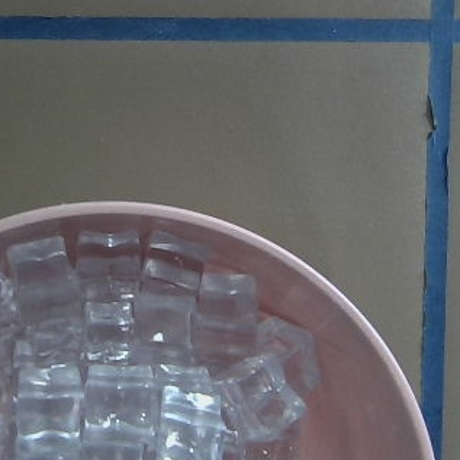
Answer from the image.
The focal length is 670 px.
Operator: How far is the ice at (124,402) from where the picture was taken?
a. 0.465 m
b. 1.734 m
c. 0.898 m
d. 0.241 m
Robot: d. 0.241 m
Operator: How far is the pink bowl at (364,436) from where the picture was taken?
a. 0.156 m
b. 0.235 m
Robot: b. 0.235 m
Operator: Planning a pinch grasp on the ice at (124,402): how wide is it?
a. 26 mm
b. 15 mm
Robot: a. 26 mm
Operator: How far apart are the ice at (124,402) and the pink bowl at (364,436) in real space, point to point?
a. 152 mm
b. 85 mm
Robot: b. 85 mm
